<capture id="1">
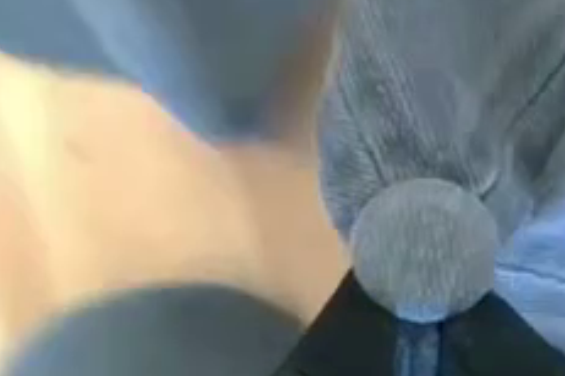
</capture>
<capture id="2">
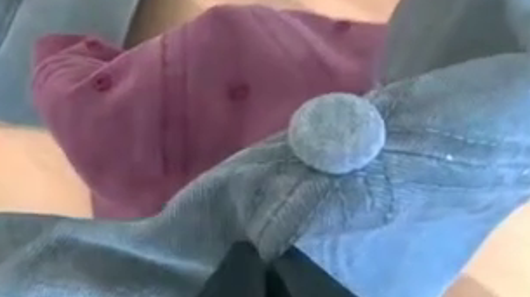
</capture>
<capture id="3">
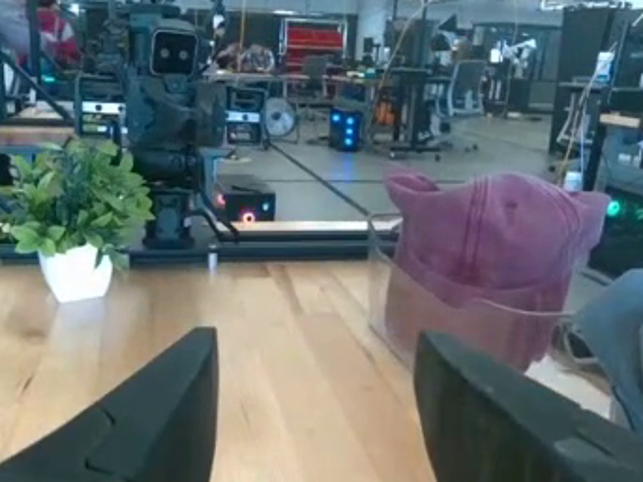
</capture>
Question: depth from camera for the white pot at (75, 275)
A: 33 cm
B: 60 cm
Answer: B

